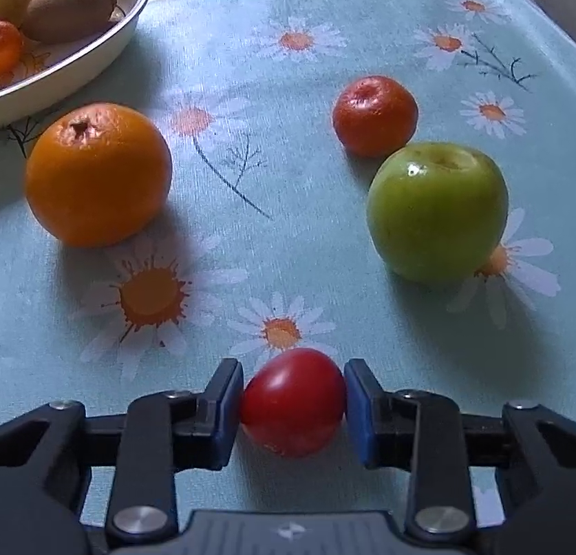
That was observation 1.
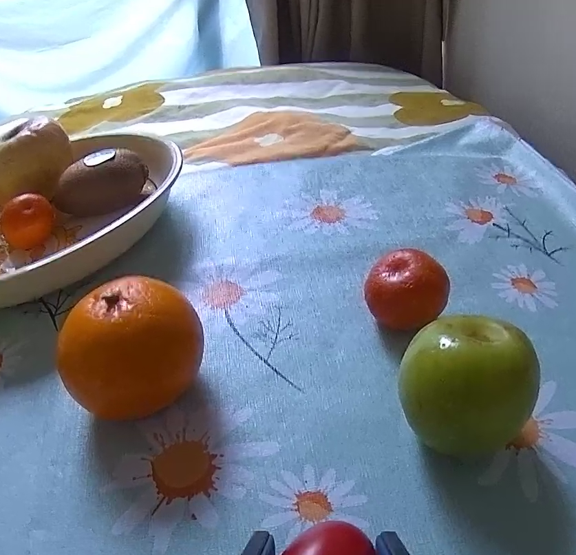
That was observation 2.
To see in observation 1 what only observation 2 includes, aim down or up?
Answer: up
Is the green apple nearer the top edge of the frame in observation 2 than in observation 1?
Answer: no
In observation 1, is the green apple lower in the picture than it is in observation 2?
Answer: no
